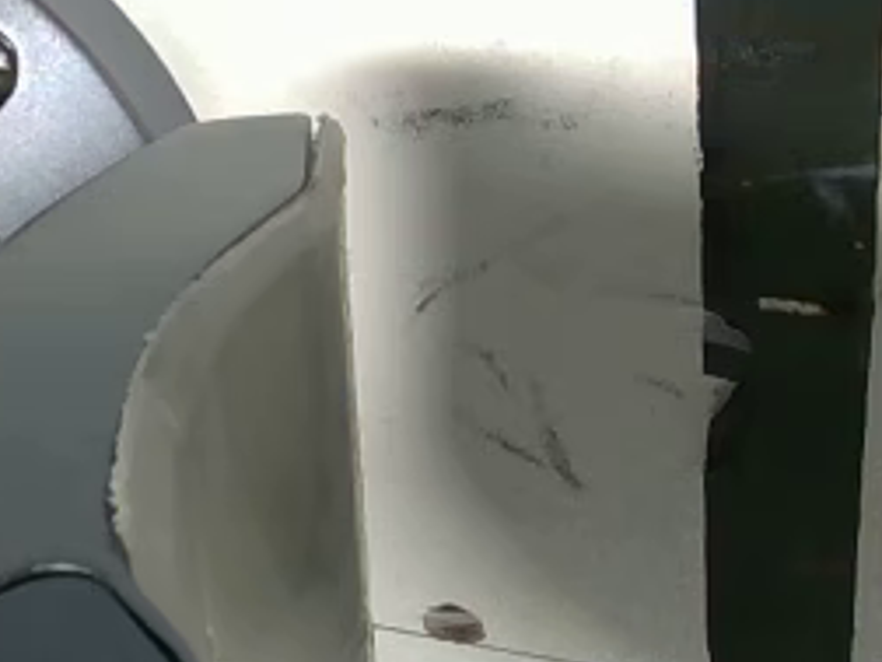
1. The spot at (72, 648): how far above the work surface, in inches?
4.4
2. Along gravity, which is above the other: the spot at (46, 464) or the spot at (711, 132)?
spot at (46, 464)
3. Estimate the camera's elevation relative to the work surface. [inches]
6.0
